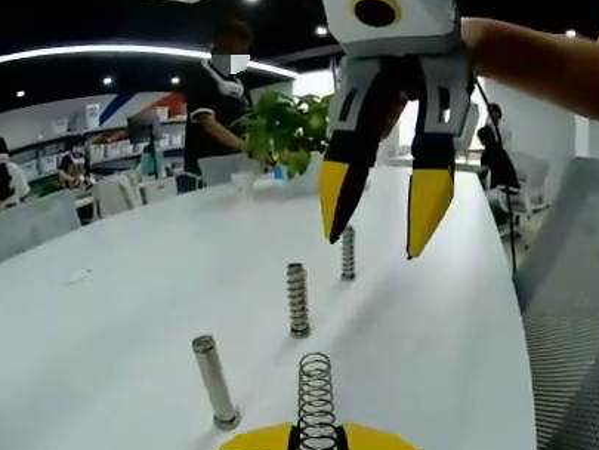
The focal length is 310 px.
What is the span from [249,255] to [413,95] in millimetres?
322

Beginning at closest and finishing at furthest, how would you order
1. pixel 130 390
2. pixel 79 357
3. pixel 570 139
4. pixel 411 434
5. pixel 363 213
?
pixel 411 434 < pixel 130 390 < pixel 79 357 < pixel 363 213 < pixel 570 139

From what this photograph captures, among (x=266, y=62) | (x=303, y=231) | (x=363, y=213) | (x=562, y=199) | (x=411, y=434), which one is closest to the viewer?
(x=411, y=434)

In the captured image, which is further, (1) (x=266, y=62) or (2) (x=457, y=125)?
(1) (x=266, y=62)

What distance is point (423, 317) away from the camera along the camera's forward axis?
0.250 metres

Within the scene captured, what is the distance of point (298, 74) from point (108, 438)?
6011 mm

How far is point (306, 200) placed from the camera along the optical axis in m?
0.859

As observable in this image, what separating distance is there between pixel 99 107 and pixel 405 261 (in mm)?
5492

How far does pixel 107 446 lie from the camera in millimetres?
128

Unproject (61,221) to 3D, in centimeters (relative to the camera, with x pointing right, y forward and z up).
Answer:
(-95.1, 98.9, 6.5)

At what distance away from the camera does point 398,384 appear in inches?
6.88

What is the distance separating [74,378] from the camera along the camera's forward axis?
0.619ft

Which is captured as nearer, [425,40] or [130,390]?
[425,40]

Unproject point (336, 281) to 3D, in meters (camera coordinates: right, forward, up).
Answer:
(0.040, 0.334, -0.062)

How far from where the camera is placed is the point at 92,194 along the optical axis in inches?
96.82

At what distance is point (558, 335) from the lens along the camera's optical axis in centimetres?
19.2

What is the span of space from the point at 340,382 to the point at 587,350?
0.201 meters

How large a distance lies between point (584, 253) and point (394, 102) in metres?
0.227

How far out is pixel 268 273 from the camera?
14.79 inches

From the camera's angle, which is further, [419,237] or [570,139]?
[570,139]

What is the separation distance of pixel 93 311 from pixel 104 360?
120mm

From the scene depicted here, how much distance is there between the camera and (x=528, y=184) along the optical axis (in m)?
3.122

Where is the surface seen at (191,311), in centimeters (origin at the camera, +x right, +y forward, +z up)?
(-11.0, 29.3, -8.3)
